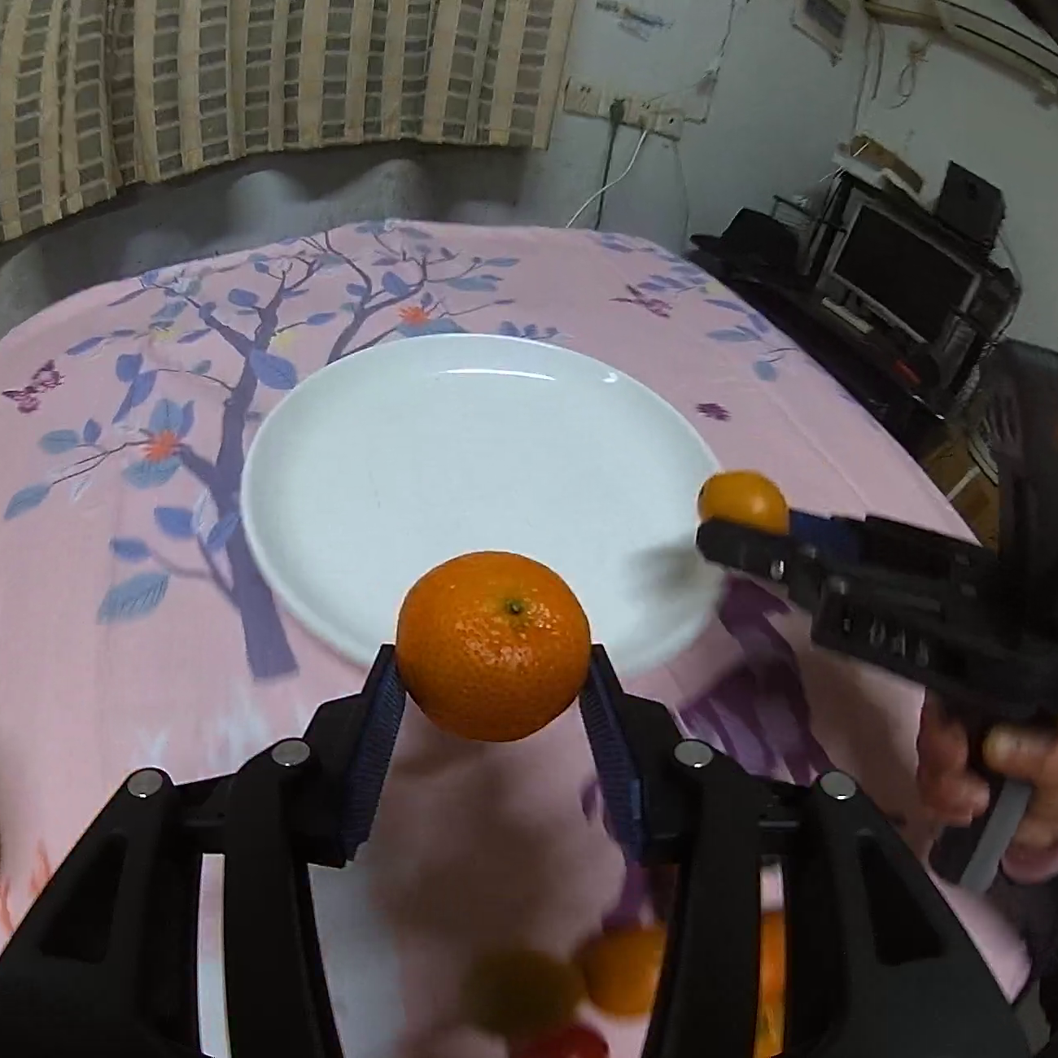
**Question:** If pixel size alone were used to judge real size, would that method overestimate or underestimate the orange seen at (495,644) relative to the monitor?
**Answer:** Overestimate

**Question:** Measured horizontally, which side edge of the photo is a longer distance from the monitor: left or right?
**Answer:** Left

**Question:** If the aim is to nudge the orange seen at (495,644) so it ends up further from the monitor, should the gripper contact the orange seen at (495,644) on its right or left side from the camera's perspective?
**Answer:** Right

**Question:** When rendering a z-buffer whose values increase with distance from the camera, which has the smaller value, the orange seen at (495,644) or the monitor?
**Answer:** The orange

**Question:** Rejecting the object shown lower in the frame, which of the orange seen at (495,644) or the monitor would be chosen?
**Answer:** The monitor

